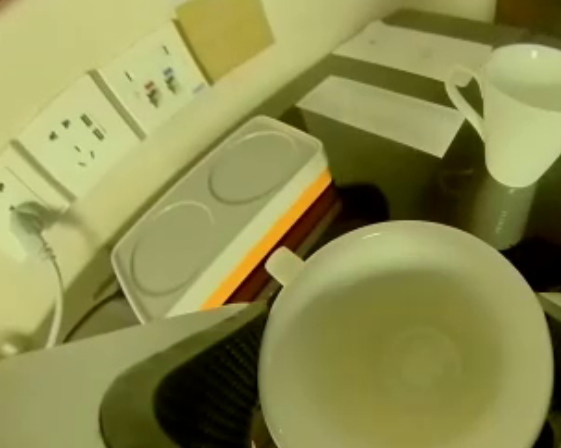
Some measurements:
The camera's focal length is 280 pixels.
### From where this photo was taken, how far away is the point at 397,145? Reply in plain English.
Looks like 9.4 inches.

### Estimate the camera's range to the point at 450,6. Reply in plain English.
Approximately 19.2 inches.

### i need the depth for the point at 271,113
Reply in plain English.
About 13.3 inches.

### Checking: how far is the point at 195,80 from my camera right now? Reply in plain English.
About 11.8 inches from the camera.

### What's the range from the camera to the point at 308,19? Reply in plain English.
The depth is 13.0 inches.

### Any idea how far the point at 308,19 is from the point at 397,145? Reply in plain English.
About 9.5 inches, straight-line.

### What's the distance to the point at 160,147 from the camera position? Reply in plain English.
About 12.7 inches from the camera.

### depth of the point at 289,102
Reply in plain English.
Estimated at 13.2 inches.

